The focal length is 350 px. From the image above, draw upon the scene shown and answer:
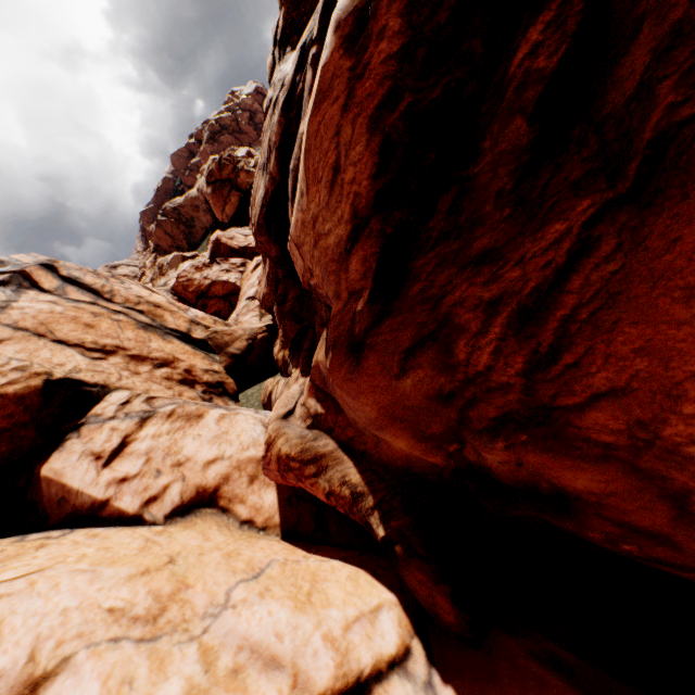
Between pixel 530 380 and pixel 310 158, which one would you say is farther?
pixel 310 158

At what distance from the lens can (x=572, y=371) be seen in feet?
13.0

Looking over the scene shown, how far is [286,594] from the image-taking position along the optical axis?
6.66 m

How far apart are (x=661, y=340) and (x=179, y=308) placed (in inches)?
939

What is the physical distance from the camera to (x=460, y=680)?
530 centimetres

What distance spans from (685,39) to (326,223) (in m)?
4.47

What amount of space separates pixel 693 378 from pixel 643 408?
48 cm

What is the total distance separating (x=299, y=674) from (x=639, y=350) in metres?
6.41

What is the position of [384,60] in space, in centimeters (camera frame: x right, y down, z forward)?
(49, -376, 454)

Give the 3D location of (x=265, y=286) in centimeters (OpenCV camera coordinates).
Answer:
(-477, -357, 2023)

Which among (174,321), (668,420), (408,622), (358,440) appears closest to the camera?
(668,420)

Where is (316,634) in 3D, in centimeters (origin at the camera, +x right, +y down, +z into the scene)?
(-52, 482, 584)

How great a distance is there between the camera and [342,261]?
6.02 meters

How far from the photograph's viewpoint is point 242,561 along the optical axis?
297 inches

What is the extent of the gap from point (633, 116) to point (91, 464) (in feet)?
47.8

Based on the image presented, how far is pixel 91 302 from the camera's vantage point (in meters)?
17.6

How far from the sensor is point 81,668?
208 inches

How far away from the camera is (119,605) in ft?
20.9

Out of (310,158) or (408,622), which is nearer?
(310,158)

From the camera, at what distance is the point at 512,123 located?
4.39m

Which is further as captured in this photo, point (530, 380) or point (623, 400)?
point (530, 380)

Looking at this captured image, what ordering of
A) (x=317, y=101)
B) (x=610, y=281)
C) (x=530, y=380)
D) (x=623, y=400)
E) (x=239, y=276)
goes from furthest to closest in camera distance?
(x=239, y=276) > (x=317, y=101) > (x=530, y=380) > (x=610, y=281) > (x=623, y=400)

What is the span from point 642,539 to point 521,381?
7.51ft
